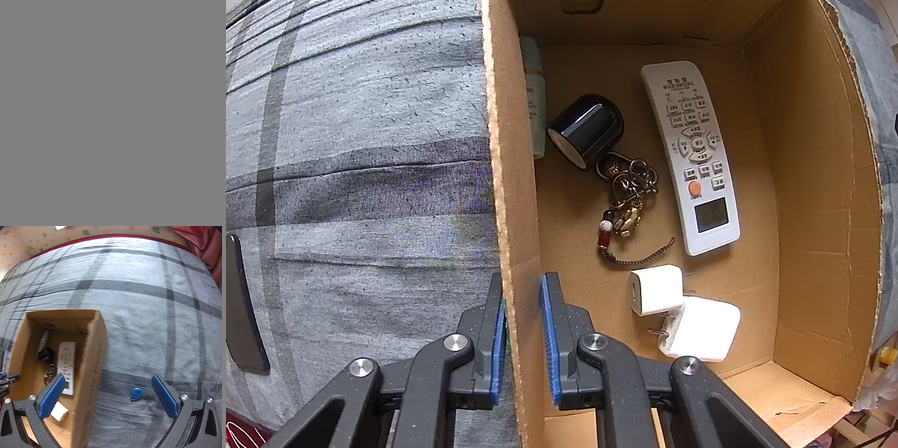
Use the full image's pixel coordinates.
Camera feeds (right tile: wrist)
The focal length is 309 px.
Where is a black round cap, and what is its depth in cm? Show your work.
Location: (588, 130)
Edges: (567, 106), (609, 151)
Size in the image = √((609 - 567)² + (151 - 106)²) = 62 px
True size ≈ 3.7 cm
Depth = focal length · true size / size in the image = 309 · 3.7 / 62 = 18.4 cm
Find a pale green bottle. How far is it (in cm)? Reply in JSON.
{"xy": [535, 97], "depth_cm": 18.7}
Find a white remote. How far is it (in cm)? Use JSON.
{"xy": [690, 152], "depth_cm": 18.1}
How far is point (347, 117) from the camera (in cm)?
21.6
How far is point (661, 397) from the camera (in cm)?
6.3
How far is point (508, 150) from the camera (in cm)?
10.6
